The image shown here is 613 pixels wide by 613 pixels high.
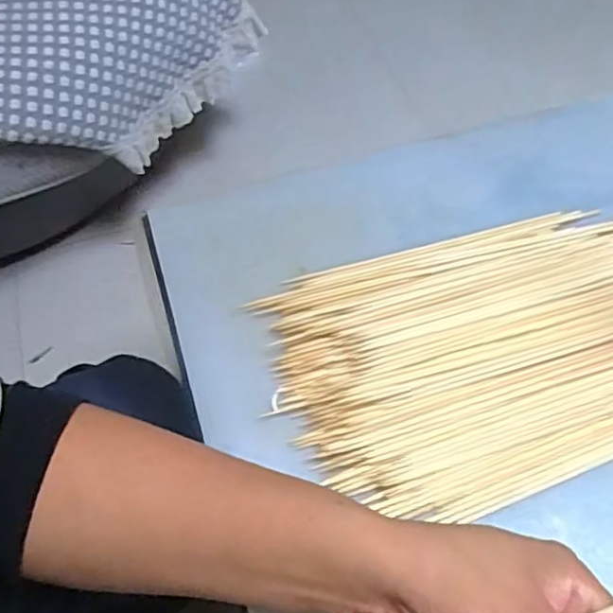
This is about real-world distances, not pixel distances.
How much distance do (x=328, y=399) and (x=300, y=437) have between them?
0.106 feet

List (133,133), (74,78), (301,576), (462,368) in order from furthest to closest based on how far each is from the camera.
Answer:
1. (133,133)
2. (74,78)
3. (462,368)
4. (301,576)

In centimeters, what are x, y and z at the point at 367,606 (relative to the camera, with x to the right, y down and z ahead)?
(2.8, 13.5, 28.7)

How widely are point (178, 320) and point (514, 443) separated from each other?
258 millimetres

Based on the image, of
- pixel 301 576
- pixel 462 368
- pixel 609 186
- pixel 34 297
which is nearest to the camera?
pixel 301 576

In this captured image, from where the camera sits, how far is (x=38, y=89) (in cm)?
81.2

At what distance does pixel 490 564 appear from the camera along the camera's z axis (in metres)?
0.27

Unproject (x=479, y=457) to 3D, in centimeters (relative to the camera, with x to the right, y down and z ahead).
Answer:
(11.3, 9.8, 41.5)

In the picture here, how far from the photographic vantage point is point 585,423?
429mm

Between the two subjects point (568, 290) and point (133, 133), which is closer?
point (568, 290)

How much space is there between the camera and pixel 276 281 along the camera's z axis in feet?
1.68

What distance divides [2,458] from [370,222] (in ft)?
1.09

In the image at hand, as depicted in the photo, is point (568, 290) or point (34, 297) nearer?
point (568, 290)

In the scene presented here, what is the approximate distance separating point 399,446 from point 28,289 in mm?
851

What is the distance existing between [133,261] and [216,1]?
44.8 centimetres

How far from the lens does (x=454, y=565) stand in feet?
0.89

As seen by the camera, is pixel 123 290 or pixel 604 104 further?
pixel 123 290

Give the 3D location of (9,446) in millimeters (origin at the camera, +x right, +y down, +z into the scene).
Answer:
(-165, 78, 357)

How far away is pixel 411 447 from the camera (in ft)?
1.37

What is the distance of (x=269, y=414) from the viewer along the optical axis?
17.50 inches

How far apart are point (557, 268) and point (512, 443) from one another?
15.5 cm

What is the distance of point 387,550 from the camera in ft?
0.92

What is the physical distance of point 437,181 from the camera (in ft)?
1.88
